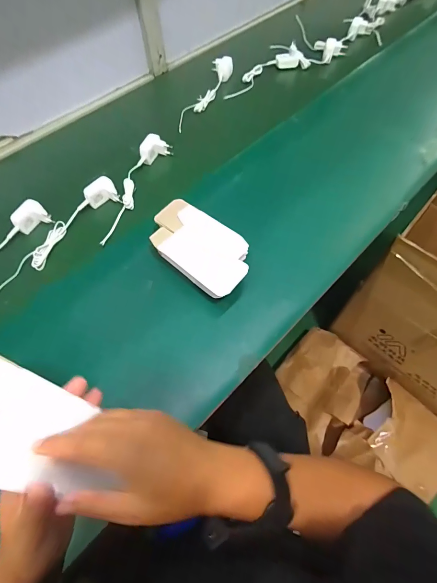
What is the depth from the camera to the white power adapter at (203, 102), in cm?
81.0
